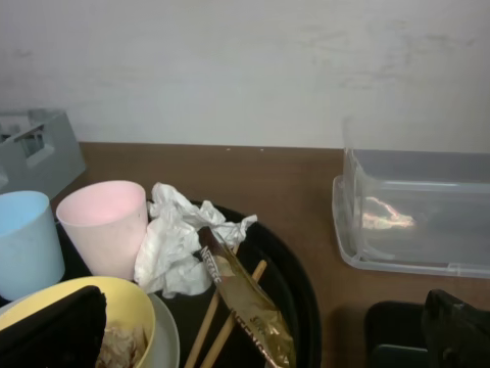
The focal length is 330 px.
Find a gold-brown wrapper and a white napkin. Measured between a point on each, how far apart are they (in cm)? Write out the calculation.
Gold-brown wrapper: pixel (256, 312), depth ≈ 26.5 cm
White napkin: pixel (169, 271), depth ≈ 31.3 cm
Offset across the image ≈ 8.5 cm
Depth offset = 31.3 - 26.5 = 4.8 cm
Distance = √(offset across the image² + depth offset²) = √(8.5² + 4.8²) = 9.8 cm
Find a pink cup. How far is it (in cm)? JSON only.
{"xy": [102, 211], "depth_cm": 33.5}
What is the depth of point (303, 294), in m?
0.29
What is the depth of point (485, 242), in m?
0.33
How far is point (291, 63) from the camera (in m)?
0.55
